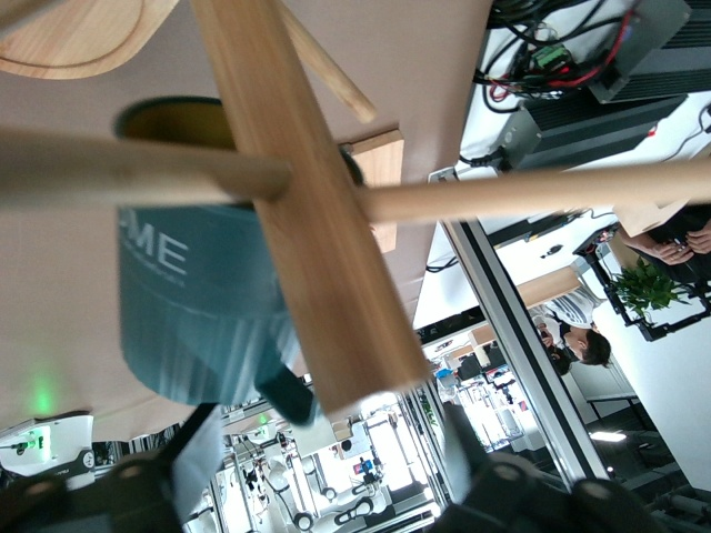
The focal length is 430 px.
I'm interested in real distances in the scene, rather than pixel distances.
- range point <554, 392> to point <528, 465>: 450 mm.
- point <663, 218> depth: 1096 mm.
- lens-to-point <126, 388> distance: 1041 mm.
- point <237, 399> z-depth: 166 mm.
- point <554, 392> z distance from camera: 518 mm.
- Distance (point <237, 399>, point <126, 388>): 1045 mm.
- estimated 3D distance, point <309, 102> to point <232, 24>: 31 mm.
